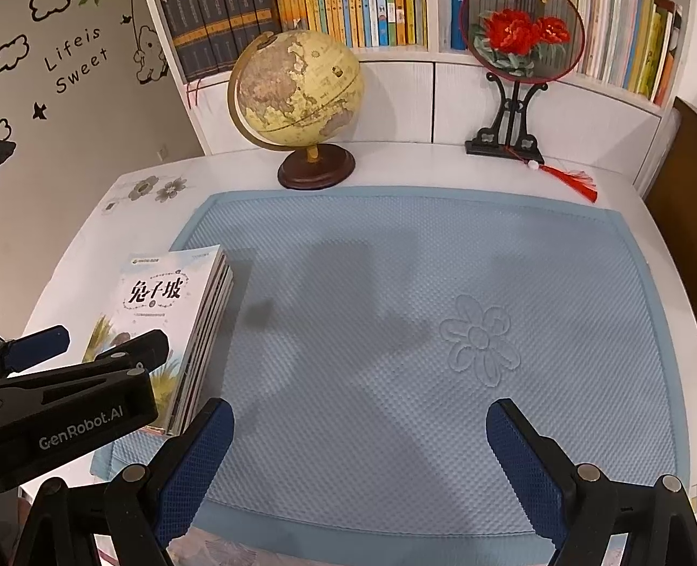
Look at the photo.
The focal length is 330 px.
Input: At what distance from the camera does the point at 168,451 appear? Tell me briefly.
Output: It's roughly 0.079 meters from the lens.
Input: Can you measure the point at 168,451 to the point at 78,306? Tell me briefly.
Output: I'd say 0.595 meters.
Input: How far is the point at 399,565 located from the point at 454,367? Tell me briefly.
Output: My estimate is 0.207 meters.
Input: how far is it the point at 615,436 to the point at 152,317
Tell me briefly.
Output: I'd say 0.541 meters.
Input: State how much farther from the camera the point at 152,317 is than the point at 368,441. Tell me briefly.
Output: About 0.049 meters further away.
Input: Find the depth of the point at 454,367. Tell me briefly.
Output: Around 0.325 meters.
Input: distance camera the point at 78,306
Tell me briefly.
Output: The point at 78,306 sits about 0.468 meters away.
Input: How far back from the lens is the point at 399,565? Tell me briefly.
Output: Around 0.212 meters.
